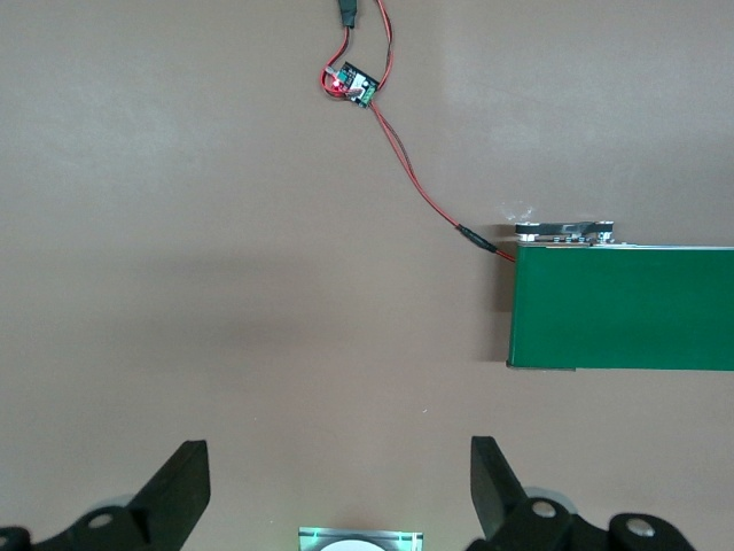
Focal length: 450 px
(1) How long would the small circuit board located at [358, 85] be if I held it up to a ruler?
Solution: 4.8 cm
(2) Depth reading at the small circuit board located at [358, 85]?
Solution: 53.3 cm
(3) What's the minimum gripper opening that fits around the small circuit board located at [358, 85]?
Solution: 3.3 cm
